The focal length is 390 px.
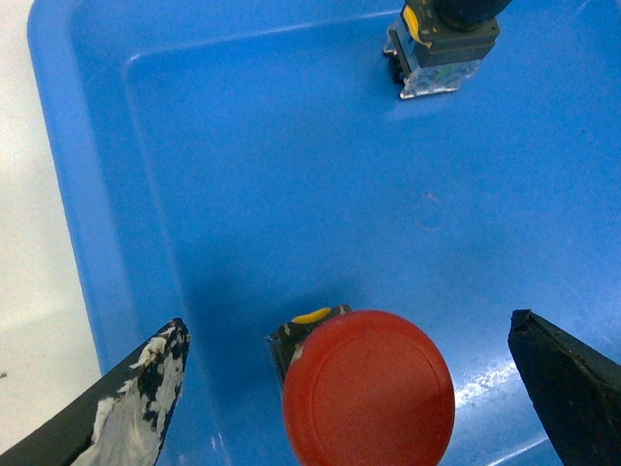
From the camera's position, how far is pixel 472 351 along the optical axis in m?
0.168

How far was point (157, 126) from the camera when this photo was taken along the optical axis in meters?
0.166

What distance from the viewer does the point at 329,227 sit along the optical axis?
0.169 m

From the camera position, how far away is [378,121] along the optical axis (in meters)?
0.186

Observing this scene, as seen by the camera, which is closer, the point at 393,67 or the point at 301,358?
the point at 301,358

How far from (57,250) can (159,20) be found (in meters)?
0.104

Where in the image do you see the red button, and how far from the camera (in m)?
(369, 389), 0.084 m

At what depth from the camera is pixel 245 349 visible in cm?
15.1

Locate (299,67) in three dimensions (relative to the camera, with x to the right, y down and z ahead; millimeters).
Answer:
(-9, -83, 185)

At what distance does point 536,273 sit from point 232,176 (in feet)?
0.478

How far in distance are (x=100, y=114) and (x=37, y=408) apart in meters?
0.108

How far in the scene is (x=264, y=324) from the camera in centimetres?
15.5

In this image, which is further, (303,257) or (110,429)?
(303,257)

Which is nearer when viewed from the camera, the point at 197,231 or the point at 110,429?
the point at 110,429

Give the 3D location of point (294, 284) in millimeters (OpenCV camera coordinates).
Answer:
(-10, 17, 161)

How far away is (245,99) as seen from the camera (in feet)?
0.579

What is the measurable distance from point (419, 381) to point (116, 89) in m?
0.161

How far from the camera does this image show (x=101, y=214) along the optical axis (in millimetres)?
128
